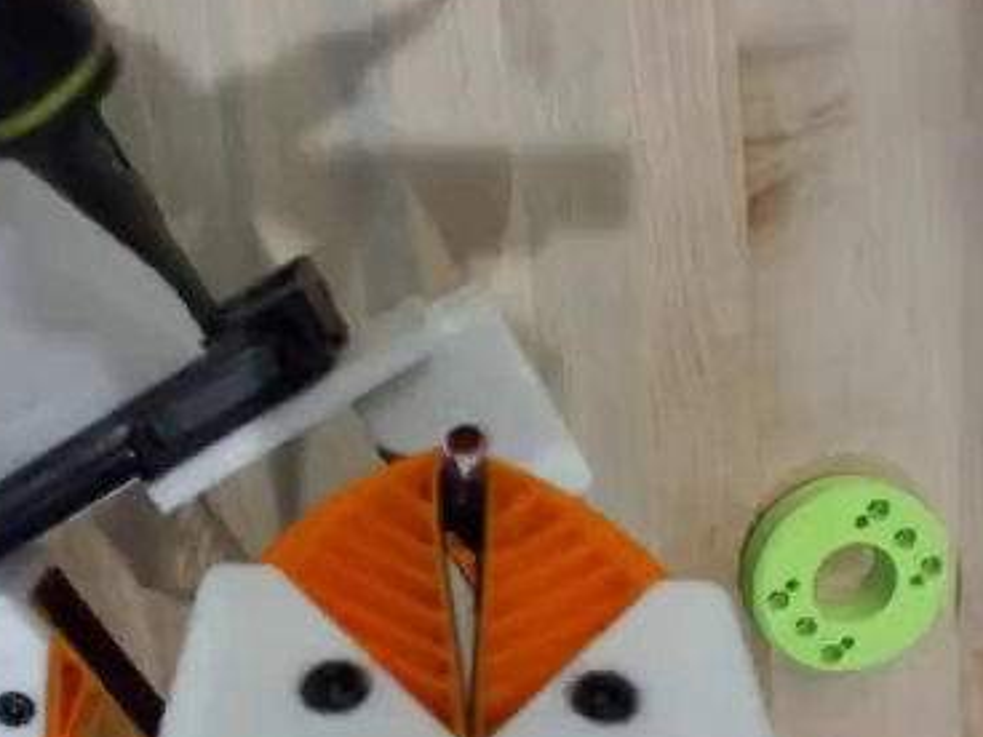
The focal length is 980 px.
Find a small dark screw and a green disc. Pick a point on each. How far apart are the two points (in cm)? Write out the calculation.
Small dark screw: at (335, 687), depth ≈ 12.5 cm
Green disc: at (850, 527), depth ≈ 41.5 cm
Offset across the image ≈ 18.7 cm
Depth offset = 41.5 − 12.5 = 29.0 cm
Distance = √(offset across the image² + depth offset²) = √(18.7² + 29.0²) = 34.5 cm
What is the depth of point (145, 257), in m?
0.208
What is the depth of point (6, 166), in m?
0.149
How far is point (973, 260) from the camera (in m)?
0.411
